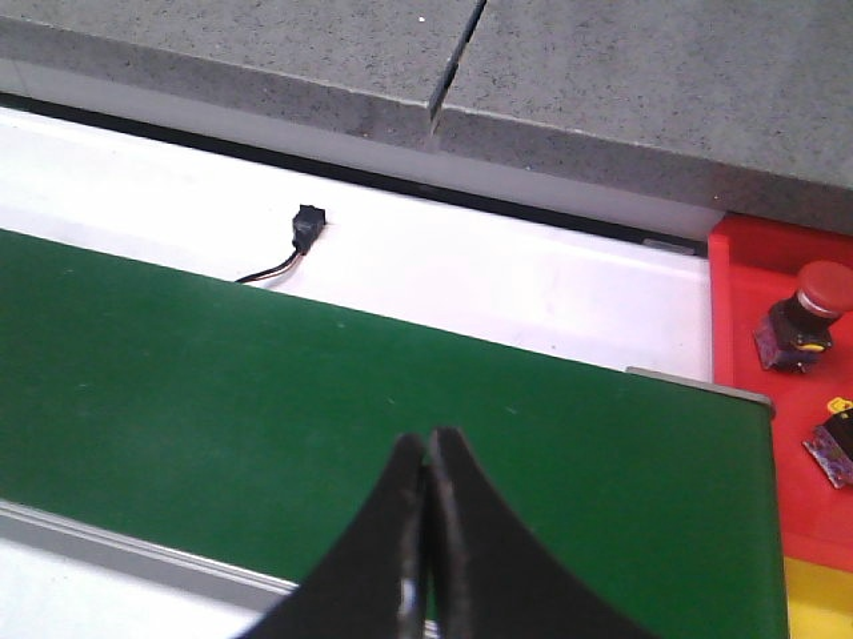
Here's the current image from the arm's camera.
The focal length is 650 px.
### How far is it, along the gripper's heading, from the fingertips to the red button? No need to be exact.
approximately 28cm

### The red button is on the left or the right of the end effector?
right

